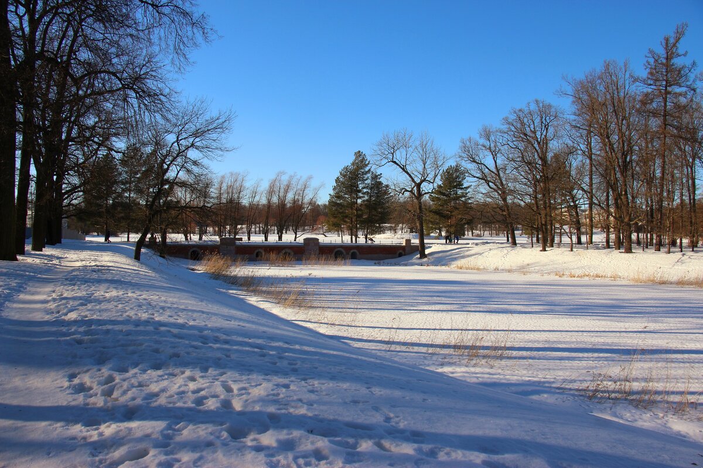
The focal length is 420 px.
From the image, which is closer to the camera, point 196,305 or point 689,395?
point 689,395

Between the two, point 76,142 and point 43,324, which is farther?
point 76,142

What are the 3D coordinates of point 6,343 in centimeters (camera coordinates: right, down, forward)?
(-394, 125, 478)

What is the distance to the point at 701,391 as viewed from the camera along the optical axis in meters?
6.11

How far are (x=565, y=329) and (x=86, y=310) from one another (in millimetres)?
10164

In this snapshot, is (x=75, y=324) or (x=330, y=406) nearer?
(x=330, y=406)

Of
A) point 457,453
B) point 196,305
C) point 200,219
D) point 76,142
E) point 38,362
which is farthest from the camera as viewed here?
point 200,219

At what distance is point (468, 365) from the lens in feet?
23.9

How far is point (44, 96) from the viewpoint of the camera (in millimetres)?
9336

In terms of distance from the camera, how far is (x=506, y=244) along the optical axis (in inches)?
1703

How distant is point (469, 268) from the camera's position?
121 feet

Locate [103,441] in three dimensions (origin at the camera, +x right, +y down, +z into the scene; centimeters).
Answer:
(-168, 141, 284)

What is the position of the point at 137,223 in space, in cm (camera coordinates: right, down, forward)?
(-1344, -65, 2641)

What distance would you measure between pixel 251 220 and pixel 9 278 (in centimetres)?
6640

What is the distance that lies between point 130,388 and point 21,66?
1041cm

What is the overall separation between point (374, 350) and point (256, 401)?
4.78m

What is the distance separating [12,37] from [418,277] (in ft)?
72.8

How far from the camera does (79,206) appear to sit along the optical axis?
32.5 meters

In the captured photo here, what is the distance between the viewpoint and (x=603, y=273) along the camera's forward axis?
87.1 feet

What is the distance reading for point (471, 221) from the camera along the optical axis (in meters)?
47.3

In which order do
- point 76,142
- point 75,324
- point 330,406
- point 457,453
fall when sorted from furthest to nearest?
point 76,142 → point 75,324 → point 330,406 → point 457,453

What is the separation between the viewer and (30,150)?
10898mm

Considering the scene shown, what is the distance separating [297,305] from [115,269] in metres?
6.10
